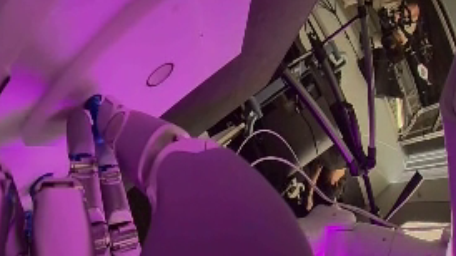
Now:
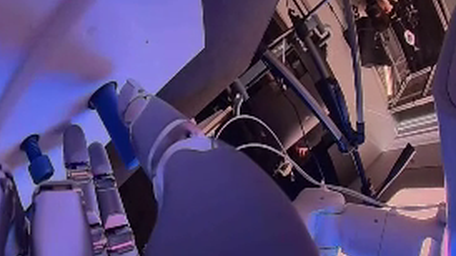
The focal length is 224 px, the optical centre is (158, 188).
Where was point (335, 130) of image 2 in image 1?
[347, 153]
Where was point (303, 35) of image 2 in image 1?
[321, 58]
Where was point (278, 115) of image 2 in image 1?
[293, 134]
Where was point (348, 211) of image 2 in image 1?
[358, 229]
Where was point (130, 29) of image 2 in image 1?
[194, 19]
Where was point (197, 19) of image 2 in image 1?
[240, 25]
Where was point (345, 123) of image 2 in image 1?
[357, 147]
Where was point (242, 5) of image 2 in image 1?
[275, 20]
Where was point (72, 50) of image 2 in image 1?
[152, 23]
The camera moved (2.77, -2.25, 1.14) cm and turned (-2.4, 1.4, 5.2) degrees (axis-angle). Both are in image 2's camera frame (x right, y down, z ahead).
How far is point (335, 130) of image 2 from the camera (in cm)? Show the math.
Match in image 1: (347, 153)
Lens distortion: too large to triangulate
Depth ~ 50.8 cm
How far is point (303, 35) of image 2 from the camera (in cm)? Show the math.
Match in image 1: (321, 58)
Lens distortion: too large to triangulate
Depth ~ 50.7 cm
